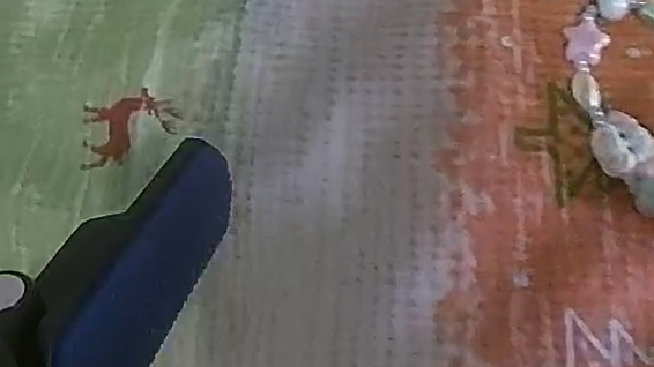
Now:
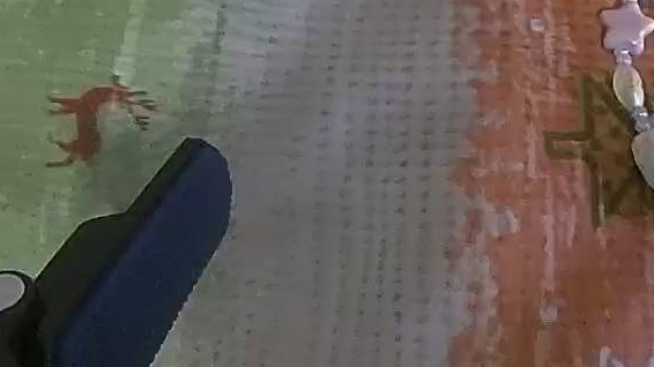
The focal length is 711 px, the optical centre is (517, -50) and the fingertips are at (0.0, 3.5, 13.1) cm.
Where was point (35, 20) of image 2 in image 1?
[69, 42]
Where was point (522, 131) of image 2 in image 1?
[496, 128]
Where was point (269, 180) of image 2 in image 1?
[279, 172]
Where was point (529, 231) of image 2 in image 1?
[503, 210]
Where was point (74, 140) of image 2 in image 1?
[106, 144]
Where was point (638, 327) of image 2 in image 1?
[598, 292]
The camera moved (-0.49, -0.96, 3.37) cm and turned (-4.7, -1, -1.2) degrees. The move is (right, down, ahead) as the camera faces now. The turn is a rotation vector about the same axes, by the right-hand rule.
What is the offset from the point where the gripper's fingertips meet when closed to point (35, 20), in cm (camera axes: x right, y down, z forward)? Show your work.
In image 1: (69, 42)
Lens distortion: too large to triangulate
Estimated depth ≈ 17.9 cm
Right of the camera ≈ -14.7 cm
Down from the camera ≈ 2.1 cm
From the fingertips = (right, down, depth) - fingertips = (-14.7, 2.1, 17.9) - (0.0, 3.5, 13.1) = (-14.7, -1.4, 4.8) cm
Between the fingers? no
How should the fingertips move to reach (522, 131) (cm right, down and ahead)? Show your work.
In image 1: (496, 128)
Lens distortion: small
With the camera's turn undone = (496, 128) rotated by (4.7, 1, 1.2) degrees = (506, 67)
Shift in y = 67 - 131 = -64 px
Pixels from centre = 67 - (-50) = 117 px
Depth = (focal length × move down - pixels from centre × move ahead) / shift = (711 × (-0.96) - 117 × 3.37) / (-64) = (-682.56 - 394.29) / (-64) = -1076.85 / (-64) = 16.8 cm
Right of the camera = (x - centre x) × depth / focal length = (522 - 517) × 16.8 / 711 = 0.1 cm
Down from the camera = (y - centre y) × depth / focal length = (131 - (-50)) × 16.8 / 711 = 4.3 cm
From the fingertips = (right, down, depth) - fingertips = (0.1, 4.3, 16.8) - (0.0, 3.5, 13.1) = (0.1, 0.8, 3.7) cm
Between the fingers? no
